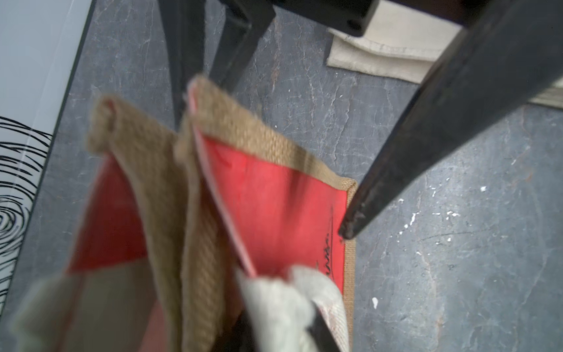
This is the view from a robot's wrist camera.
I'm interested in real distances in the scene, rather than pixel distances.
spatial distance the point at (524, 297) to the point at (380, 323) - 14.6 cm.
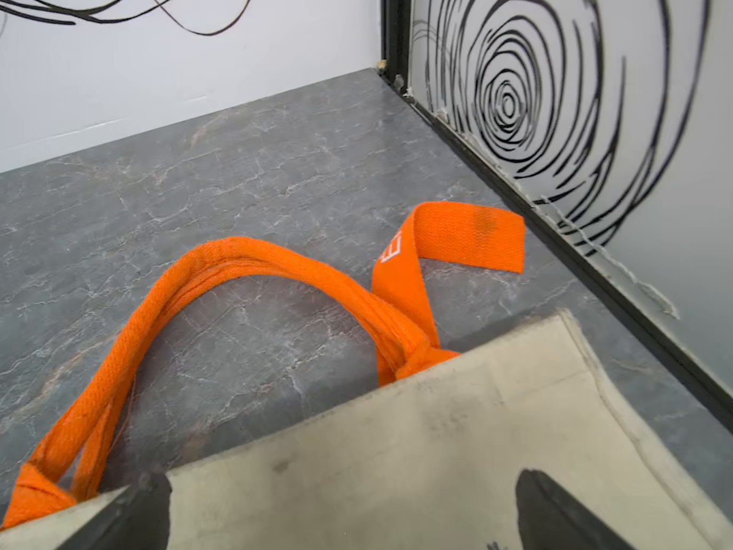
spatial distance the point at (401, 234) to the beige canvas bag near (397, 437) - 12.3 cm.
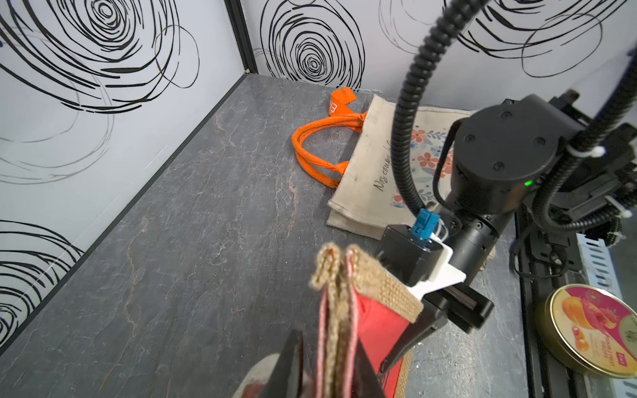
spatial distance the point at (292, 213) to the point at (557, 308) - 41.0 cm.
